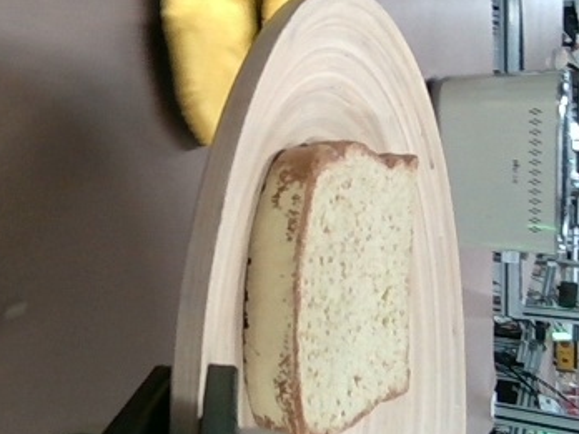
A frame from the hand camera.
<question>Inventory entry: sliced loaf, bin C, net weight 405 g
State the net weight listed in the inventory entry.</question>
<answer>The listed net weight is 405 g.</answer>
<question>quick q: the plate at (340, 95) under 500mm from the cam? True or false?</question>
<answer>True.</answer>
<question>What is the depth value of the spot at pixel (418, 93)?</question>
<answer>About 284mm.</answer>
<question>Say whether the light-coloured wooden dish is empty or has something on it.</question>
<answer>It has something on it.</answer>
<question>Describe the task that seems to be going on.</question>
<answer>Handling a wooden plate of bread</answer>
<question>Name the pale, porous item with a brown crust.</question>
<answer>A piece of bread</answer>
